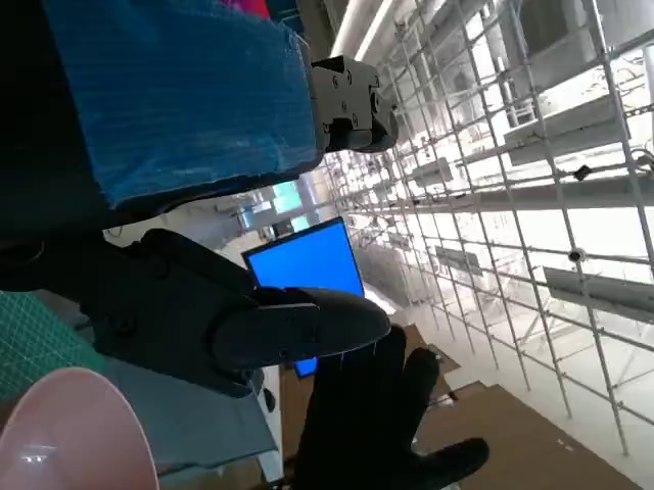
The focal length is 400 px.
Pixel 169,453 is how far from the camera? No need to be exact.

1.1 m.

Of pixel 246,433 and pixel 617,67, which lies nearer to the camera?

Pixel 246,433.

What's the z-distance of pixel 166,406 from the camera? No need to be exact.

1.1 m.

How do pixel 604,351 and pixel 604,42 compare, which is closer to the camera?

Pixel 604,42.

